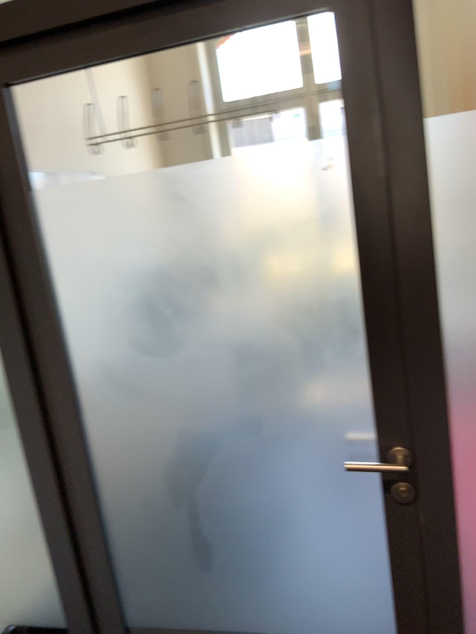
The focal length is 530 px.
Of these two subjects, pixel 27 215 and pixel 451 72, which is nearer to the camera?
pixel 27 215

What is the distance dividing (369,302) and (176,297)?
45cm

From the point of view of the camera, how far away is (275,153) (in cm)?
116

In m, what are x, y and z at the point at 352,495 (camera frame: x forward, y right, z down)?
(1.28, 0.28, 0.45)

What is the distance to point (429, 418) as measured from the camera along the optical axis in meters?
1.15

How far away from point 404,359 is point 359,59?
62 cm

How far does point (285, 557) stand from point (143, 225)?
91 cm

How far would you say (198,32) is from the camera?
44.1 inches

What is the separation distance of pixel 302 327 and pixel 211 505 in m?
0.54

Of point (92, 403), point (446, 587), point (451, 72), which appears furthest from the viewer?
point (451, 72)

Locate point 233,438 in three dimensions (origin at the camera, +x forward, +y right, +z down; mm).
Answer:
(1324, -10, 319)

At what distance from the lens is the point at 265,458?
51.8 inches

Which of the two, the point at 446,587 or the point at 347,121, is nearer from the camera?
the point at 347,121

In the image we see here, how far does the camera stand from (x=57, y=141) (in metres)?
3.25

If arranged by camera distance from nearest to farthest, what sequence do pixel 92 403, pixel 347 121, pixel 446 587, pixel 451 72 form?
pixel 347 121 → pixel 446 587 → pixel 92 403 → pixel 451 72

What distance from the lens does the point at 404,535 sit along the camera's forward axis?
1252 mm

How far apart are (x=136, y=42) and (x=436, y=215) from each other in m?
0.75

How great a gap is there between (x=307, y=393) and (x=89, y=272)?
61 cm

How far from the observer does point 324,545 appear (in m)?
1.33

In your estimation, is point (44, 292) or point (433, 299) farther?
point (44, 292)

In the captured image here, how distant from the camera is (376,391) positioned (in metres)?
1.21

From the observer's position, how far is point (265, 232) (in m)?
1.20

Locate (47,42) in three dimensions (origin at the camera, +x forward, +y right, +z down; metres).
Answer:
(1.19, -0.42, -0.60)
